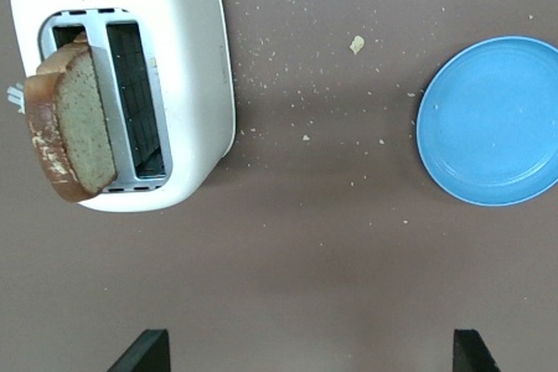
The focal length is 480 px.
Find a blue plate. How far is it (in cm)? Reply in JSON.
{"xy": [504, 118], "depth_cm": 56.0}
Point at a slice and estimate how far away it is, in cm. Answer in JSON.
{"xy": [65, 115], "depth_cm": 33.1}
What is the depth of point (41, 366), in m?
0.664
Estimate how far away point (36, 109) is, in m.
0.317
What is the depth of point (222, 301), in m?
0.637
